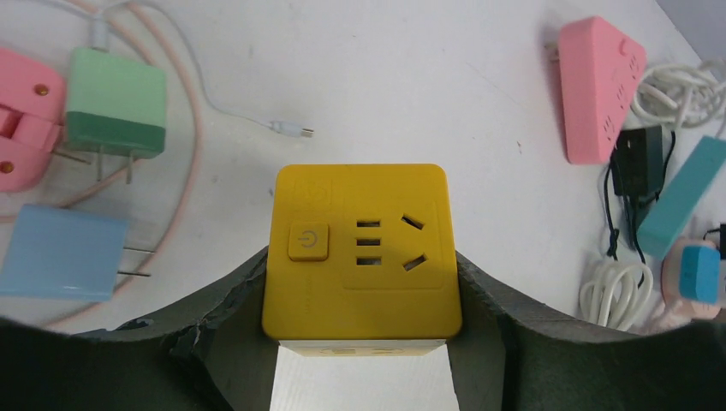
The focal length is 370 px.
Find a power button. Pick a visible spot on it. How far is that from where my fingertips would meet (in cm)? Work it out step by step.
Where the fingertips would meet: at (364, 254), depth ≈ 14.9 cm
Power button: at (310, 242), depth ≈ 11.3 cm
Forward = object depth - fingertip depth = 11.3 - 14.9 = -3.6 cm
Right of the fingertips ≈ -1.6 cm
Down from the fingertips ≈ -0.8 cm
Total distance = sqrt(forward^2 + right^2 + down^2) = sqrt((-3.6)^2 + (-1.6)^2 + (-0.8)^2) = 4.0 cm
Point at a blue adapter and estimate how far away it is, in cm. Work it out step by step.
Location: (64, 253)
Opposite edges: (56, 299), (71, 211)
Apparent span = sqrt((71 - 56)^2 + (299 - 211)^2) = 89 px
Real span ≈ 4.1 cm
Depth = focal length * real span / apparent span = 370 * 4.1 / 89 = 17.0 cm
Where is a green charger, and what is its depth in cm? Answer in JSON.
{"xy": [116, 111], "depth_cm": 18.1}
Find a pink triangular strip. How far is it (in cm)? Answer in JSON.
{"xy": [599, 86], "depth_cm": 32.1}
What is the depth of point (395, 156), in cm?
27.9
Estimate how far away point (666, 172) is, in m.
0.422
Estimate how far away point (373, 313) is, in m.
0.107
